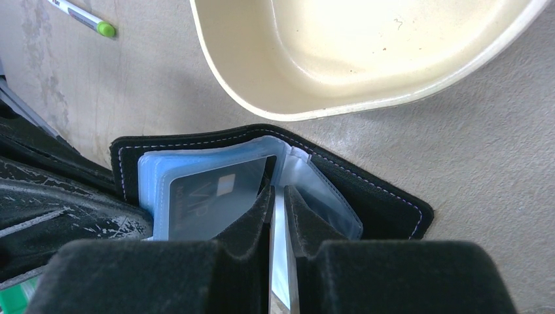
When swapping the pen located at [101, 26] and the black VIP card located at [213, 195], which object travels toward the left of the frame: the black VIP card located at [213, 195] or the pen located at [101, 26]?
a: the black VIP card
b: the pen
a: the black VIP card
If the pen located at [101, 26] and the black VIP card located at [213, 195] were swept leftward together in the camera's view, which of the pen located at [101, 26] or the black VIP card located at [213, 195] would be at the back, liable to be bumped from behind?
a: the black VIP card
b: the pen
a: the black VIP card
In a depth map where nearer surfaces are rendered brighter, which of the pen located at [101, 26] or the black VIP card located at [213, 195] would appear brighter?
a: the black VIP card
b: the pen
a: the black VIP card
